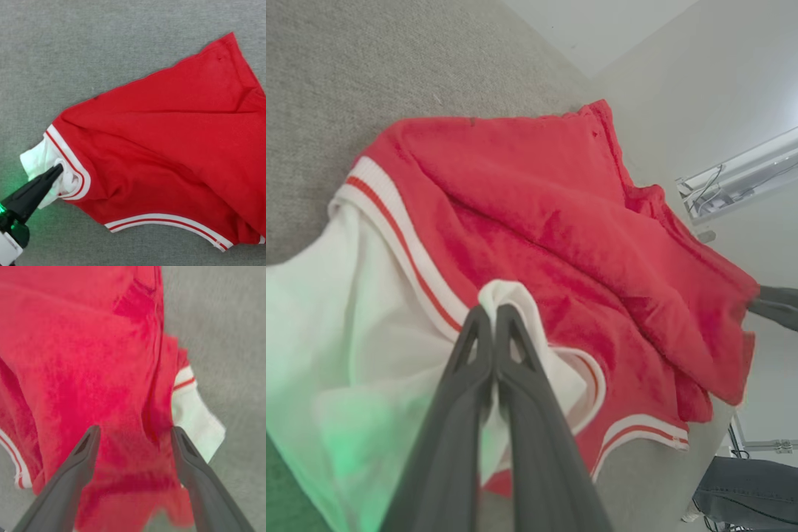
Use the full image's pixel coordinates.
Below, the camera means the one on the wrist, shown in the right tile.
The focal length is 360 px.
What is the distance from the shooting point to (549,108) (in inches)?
10.89

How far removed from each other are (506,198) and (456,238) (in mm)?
38

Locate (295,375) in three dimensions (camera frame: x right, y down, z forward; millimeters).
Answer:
(-65, 30, 94)

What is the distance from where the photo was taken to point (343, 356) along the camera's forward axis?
10.3 cm

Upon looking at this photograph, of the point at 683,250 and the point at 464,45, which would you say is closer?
the point at 464,45

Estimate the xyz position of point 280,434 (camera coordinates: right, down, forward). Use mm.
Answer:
(-67, 45, 91)

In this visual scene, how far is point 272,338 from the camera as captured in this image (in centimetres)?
9.1

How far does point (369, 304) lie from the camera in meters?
0.113

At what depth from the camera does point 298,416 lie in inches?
3.62

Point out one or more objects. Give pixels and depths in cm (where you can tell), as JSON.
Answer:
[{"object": "sleeve", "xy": [322, 348], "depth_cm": 10.0}, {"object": "pale wall", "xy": [729, 67]}]

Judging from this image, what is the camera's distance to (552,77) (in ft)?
0.977

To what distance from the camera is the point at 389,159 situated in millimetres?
136

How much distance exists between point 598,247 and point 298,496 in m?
0.181

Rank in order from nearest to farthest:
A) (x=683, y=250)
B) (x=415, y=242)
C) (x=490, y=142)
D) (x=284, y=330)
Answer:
(x=284, y=330)
(x=415, y=242)
(x=490, y=142)
(x=683, y=250)

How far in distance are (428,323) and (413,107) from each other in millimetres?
109

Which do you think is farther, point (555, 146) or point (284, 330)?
point (555, 146)

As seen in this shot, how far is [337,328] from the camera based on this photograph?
10.5 centimetres
